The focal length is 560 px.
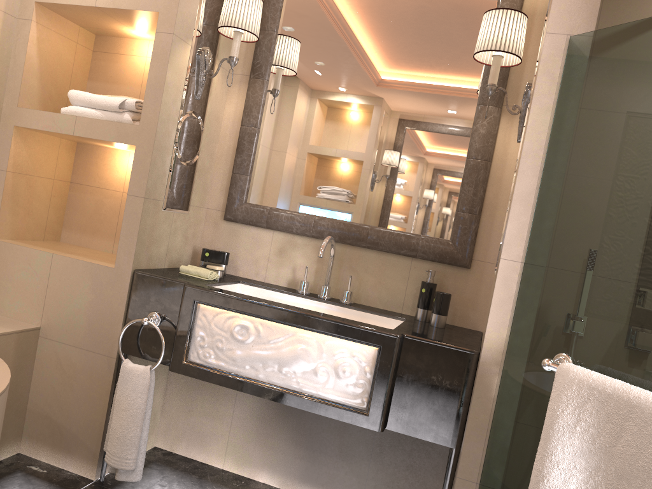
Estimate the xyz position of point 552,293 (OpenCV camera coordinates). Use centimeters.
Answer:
(150, 32, 372)

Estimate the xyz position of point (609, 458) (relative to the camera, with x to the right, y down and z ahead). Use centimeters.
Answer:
(59, 45, 118)

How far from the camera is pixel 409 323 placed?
2142 millimetres

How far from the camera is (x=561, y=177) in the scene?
366cm

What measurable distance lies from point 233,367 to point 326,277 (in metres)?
0.58

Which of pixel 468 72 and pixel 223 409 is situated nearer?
pixel 468 72

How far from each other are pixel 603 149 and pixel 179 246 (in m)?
2.96

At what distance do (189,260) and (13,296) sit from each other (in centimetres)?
73

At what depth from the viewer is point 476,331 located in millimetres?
2279

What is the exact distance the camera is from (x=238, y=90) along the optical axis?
2.63 metres

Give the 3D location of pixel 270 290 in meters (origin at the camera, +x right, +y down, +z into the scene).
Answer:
(-0.24, 0.20, 2.43)

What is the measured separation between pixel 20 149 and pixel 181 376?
122cm

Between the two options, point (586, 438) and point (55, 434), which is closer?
point (586, 438)

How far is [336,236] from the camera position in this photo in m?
2.44

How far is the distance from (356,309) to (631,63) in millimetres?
2949

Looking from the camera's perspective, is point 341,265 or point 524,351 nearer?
point 341,265

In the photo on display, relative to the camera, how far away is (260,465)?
248 cm

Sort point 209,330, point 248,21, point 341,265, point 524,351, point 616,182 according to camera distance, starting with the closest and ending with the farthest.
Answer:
point 209,330, point 248,21, point 341,265, point 524,351, point 616,182

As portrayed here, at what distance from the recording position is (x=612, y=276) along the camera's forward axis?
12.2 feet

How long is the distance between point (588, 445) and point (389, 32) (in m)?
1.82

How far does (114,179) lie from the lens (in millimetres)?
2668

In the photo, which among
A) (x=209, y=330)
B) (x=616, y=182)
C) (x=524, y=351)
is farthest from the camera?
(x=616, y=182)

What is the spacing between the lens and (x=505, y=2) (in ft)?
7.42
